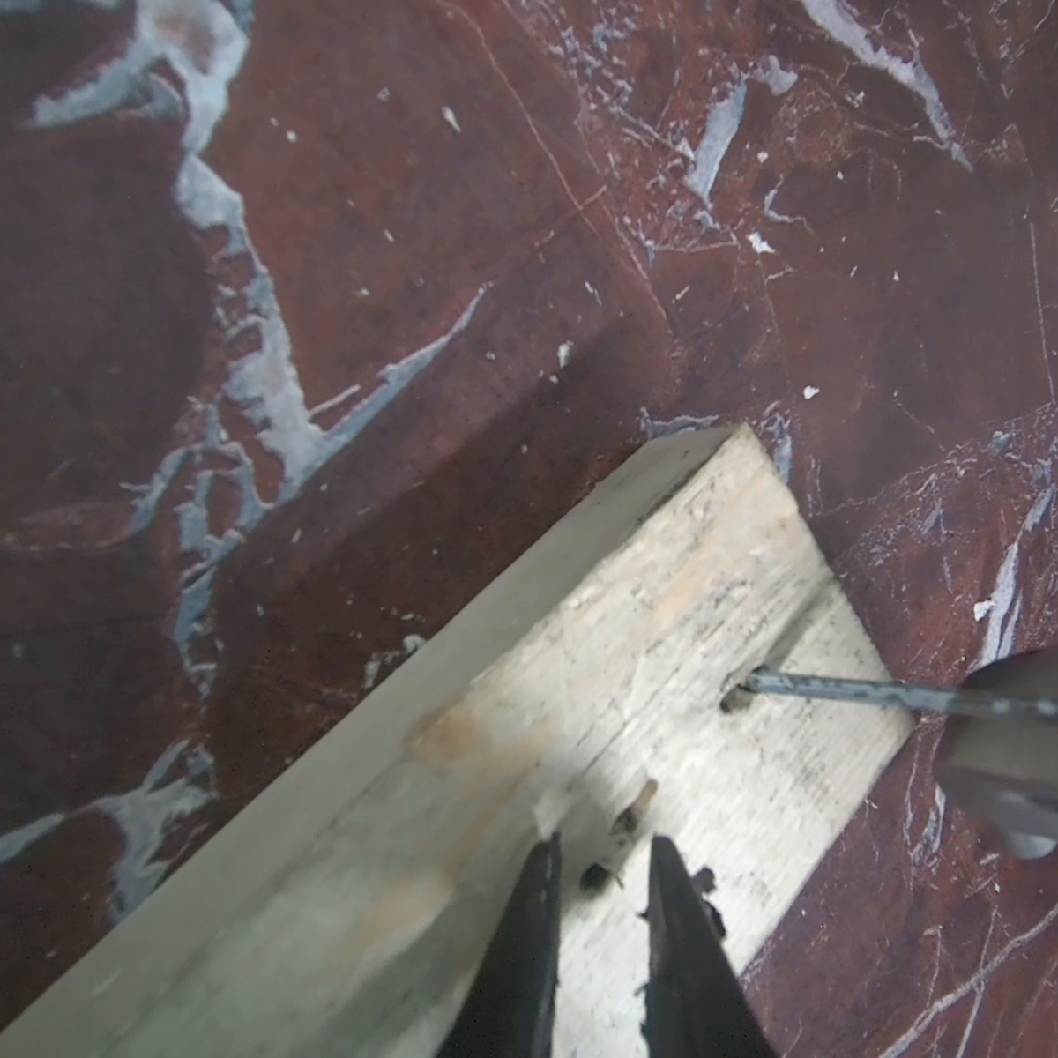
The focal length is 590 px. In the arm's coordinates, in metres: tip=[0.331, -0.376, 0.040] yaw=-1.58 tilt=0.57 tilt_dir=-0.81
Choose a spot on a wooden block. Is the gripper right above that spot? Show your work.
Wooden block: pixel (309, 942)
Going straight down, the gripper lands at: (583, 839)
Gap right in the image ≈ -0.042 m
Gap up in the image ≈ -0.003 m
Image right, in the arm's axes = (cos(yaw), sin(yaw)) = (cos(-1.58), sin(-1.58)) = (-0.009, -1.000)
Image up, in the arm's axes = (-sin(yaw), cos(yaw)) = (1.000, -0.009)
Move = gap right * image right + gap up * image up = -0.042 * (-0.009, -1.000) + (-0.003) * (1.000, -0.009) = (-0.003, 0.042) m
Goal = tip + move = (0.331, -0.376) + (-0.003, 0.042) = (0.328, -0.334) m
Length of the move = sqrt((-0.003)^2 + 0.042^2) = 0.042 m
Lined up (within 0.02 m)? 0.042 >= 0.02, so no
